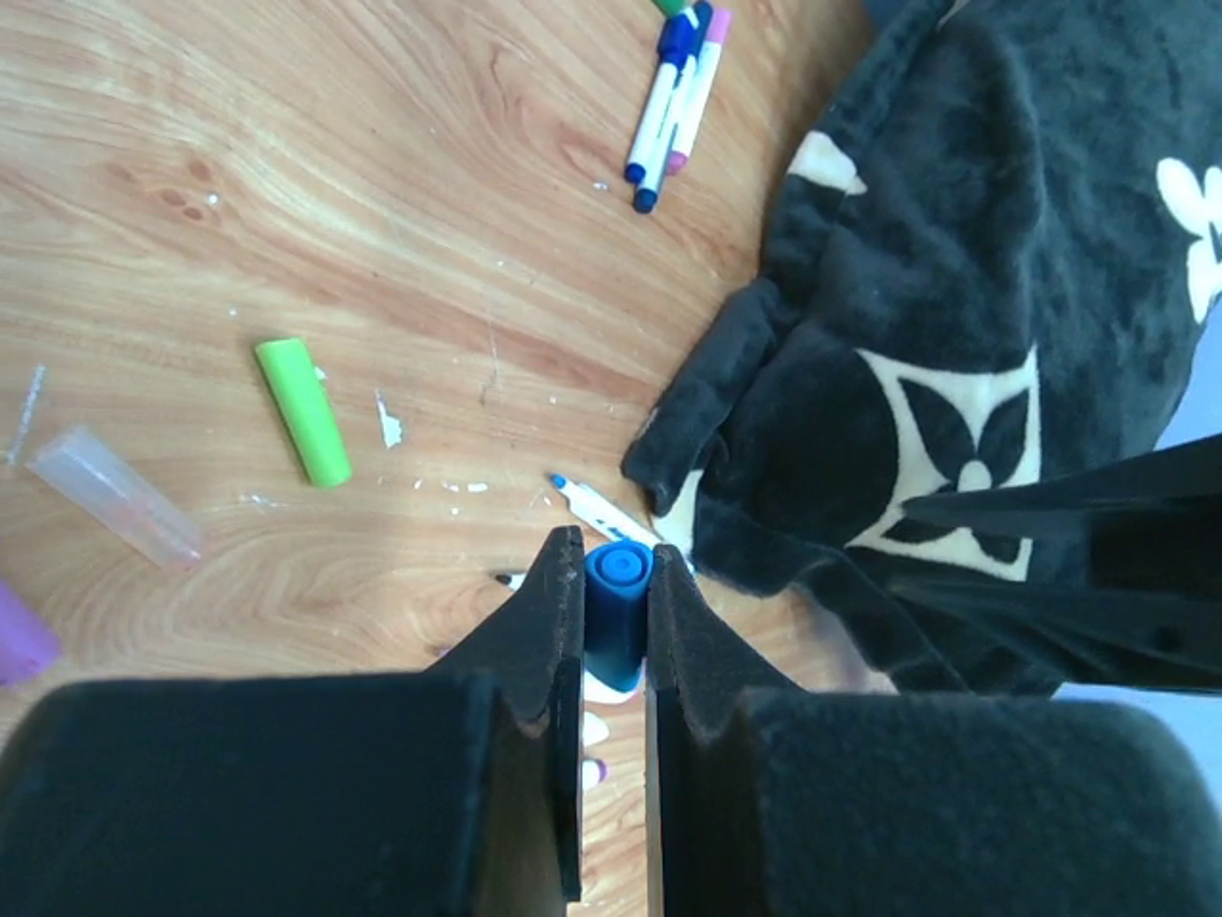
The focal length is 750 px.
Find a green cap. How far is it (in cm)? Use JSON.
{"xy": [302, 409], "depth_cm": 19.8}
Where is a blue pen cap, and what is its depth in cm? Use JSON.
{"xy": [617, 616], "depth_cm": 12.6}
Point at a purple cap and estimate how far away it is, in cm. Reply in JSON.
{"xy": [12, 635], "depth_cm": 14.5}
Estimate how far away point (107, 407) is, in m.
0.17
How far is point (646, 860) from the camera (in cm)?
34.4
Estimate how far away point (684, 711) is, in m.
0.07
